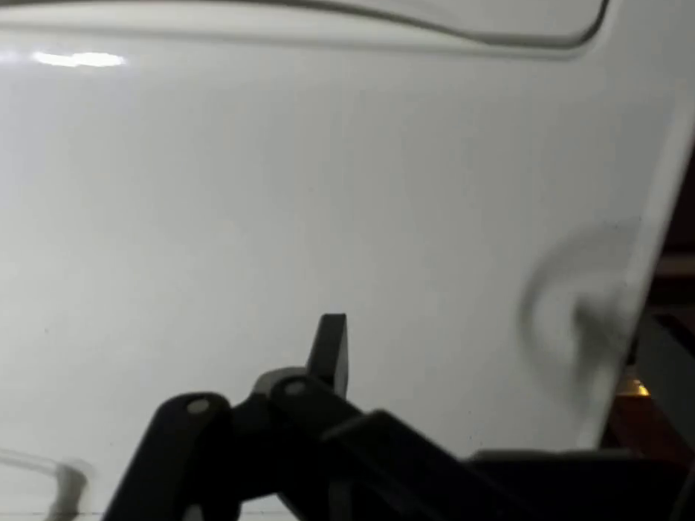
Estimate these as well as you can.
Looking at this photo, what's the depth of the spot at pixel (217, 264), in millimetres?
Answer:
I'd estimate 415 millimetres.
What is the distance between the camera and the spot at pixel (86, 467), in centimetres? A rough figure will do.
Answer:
It's 52 centimetres away.
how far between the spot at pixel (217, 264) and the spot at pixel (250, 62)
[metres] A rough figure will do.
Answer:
Around 0.15 metres.
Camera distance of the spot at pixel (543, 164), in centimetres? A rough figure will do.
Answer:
I'd say 37 centimetres.
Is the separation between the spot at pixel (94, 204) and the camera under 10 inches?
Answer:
no
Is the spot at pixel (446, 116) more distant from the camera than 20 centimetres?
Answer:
yes
